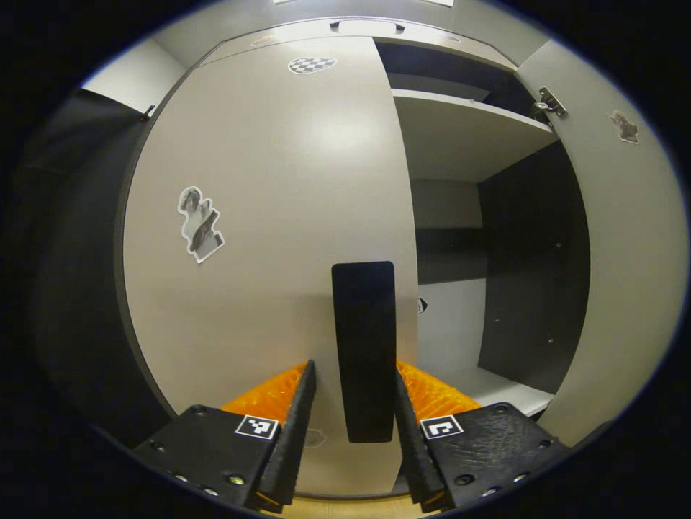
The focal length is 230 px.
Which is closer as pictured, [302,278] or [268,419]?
[268,419]

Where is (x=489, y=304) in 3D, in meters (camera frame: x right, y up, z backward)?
(0.306, -0.108, -0.412)

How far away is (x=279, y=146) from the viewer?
14.3 centimetres

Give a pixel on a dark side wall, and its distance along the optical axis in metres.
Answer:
(531, 274), 0.278 metres

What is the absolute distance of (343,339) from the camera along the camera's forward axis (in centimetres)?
11.0

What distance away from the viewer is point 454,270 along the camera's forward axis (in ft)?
1.44

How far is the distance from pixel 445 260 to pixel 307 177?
378 millimetres

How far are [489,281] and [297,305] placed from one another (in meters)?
0.43

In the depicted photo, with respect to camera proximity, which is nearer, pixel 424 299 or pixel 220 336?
pixel 220 336

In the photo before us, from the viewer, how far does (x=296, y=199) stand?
144 millimetres

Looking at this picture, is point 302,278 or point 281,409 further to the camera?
point 302,278

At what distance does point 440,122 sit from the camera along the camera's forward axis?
20.5 cm

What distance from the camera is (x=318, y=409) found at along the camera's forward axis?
14.5 centimetres

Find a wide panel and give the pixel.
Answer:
[625, 253]

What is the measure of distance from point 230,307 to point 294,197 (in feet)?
0.31

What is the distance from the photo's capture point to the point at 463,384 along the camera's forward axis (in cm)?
35.9

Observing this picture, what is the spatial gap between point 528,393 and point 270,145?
0.50 m

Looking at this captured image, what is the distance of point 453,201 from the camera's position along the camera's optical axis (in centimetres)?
43.1

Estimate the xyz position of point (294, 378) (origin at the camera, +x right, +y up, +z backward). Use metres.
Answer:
(-0.032, -0.081, -0.121)

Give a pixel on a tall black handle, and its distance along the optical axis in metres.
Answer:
[364,346], 0.110 metres
